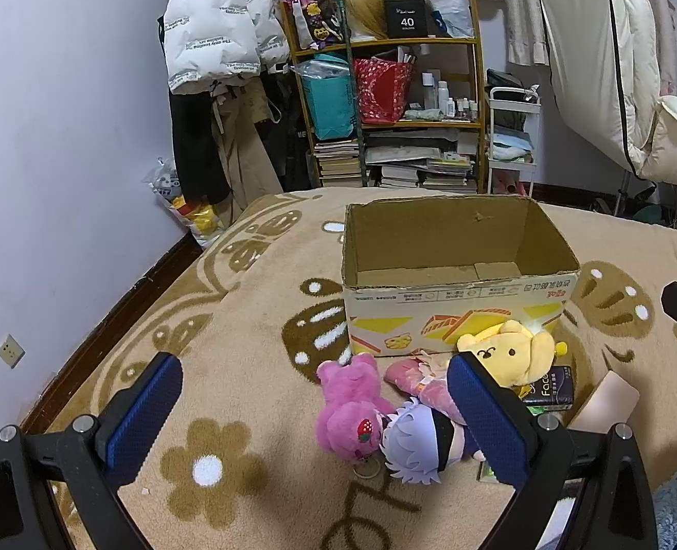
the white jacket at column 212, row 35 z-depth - 67 centimetres
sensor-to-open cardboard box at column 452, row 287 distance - 26 centimetres
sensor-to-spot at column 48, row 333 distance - 74 centimetres
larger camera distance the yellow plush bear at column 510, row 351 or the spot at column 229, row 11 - The spot at column 229, row 11
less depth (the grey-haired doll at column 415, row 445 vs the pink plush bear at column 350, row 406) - The grey-haired doll
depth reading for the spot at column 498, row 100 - 87 centimetres
